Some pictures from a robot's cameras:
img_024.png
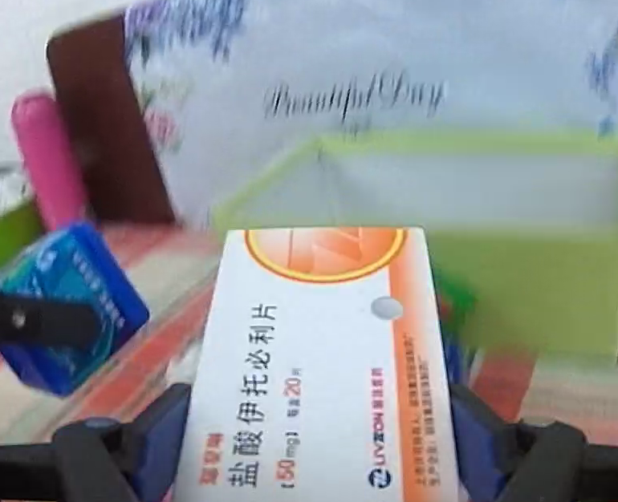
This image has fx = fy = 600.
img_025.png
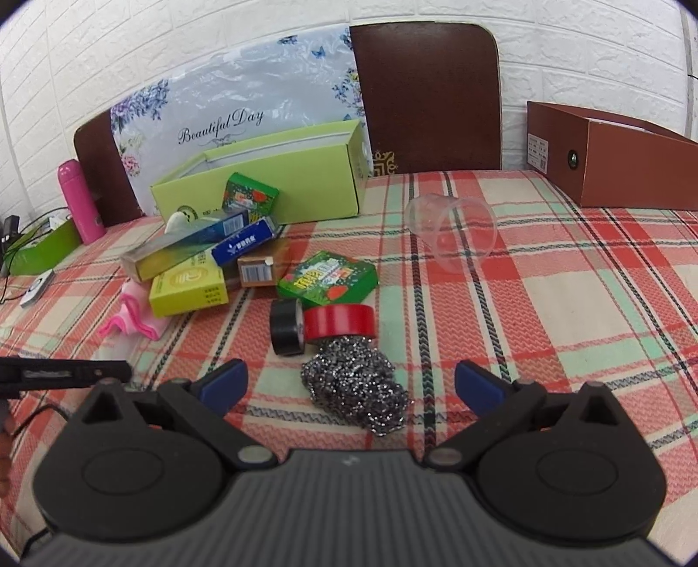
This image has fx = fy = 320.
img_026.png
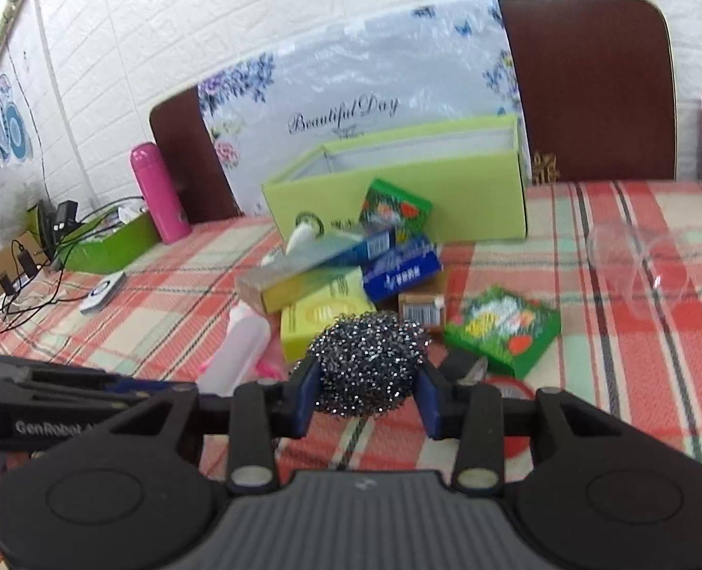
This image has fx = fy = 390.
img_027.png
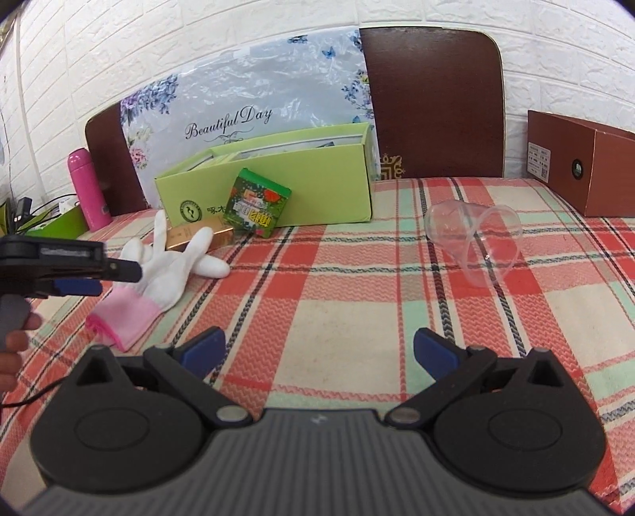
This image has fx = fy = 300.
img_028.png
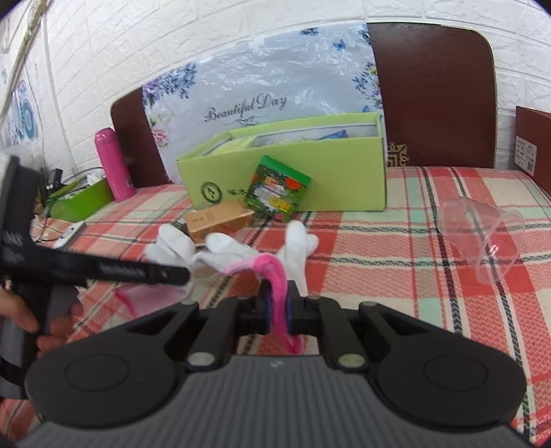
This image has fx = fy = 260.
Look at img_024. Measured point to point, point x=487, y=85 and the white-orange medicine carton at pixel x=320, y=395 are 37.7 centimetres apart.
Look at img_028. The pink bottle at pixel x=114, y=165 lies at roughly 54.0 centimetres from the camera.
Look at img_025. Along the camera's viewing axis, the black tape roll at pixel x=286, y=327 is 21.3 centimetres out.
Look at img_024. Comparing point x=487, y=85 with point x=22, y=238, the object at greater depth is point x=22, y=238.
